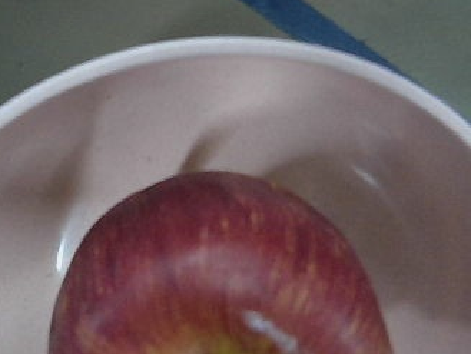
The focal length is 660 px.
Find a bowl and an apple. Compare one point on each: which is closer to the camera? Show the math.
Bowl: at (434, 214), depth ≈ 18.0 cm
Apple: at (222, 350), depth ≈ 12.4 cm
Comparison: 12.4 < 18.0
Closer: apple
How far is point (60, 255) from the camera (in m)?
0.207
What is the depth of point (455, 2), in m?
0.190
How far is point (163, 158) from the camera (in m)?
0.199
